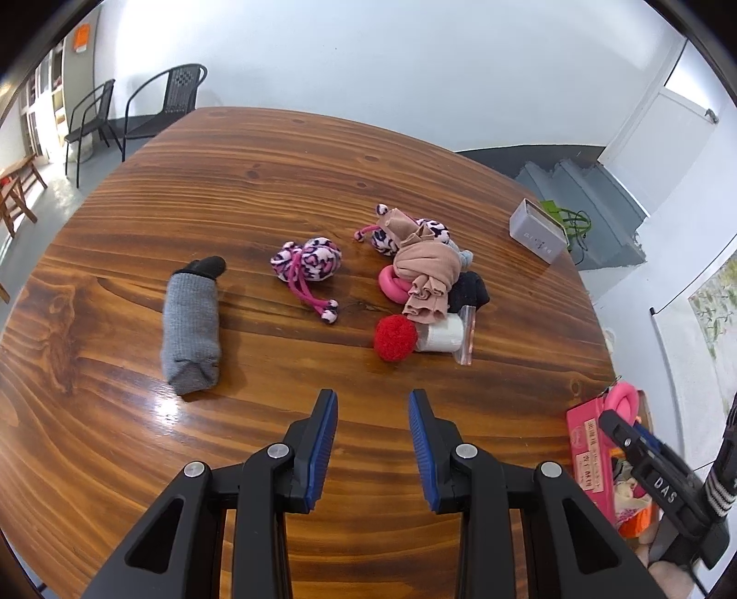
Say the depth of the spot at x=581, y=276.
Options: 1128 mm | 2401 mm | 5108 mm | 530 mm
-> 1128 mm
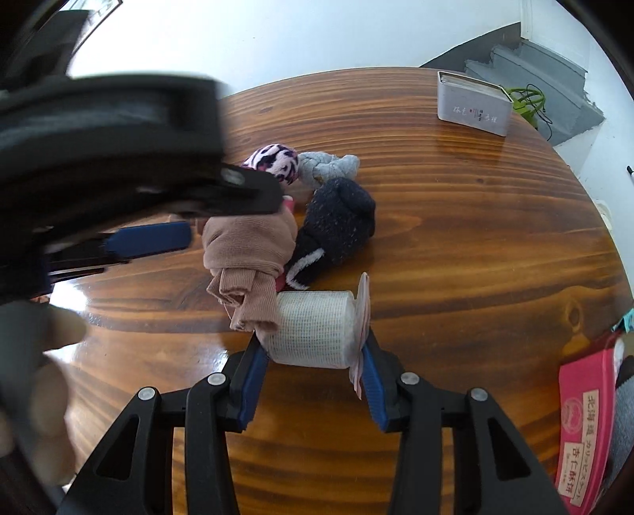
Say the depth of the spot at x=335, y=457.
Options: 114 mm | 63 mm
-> 114 mm
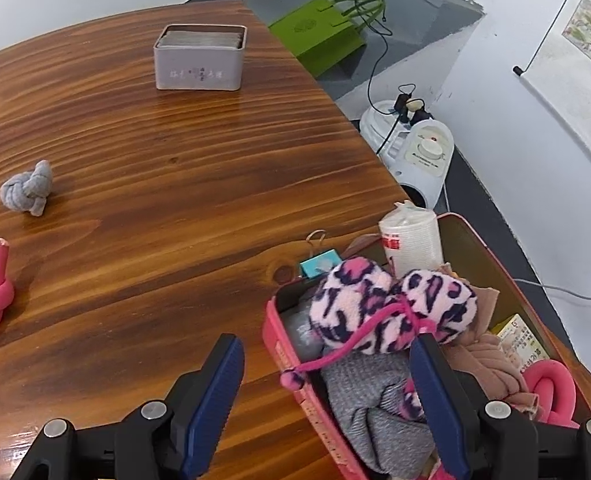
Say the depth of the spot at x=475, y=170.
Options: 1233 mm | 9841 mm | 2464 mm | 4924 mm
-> 1233 mm
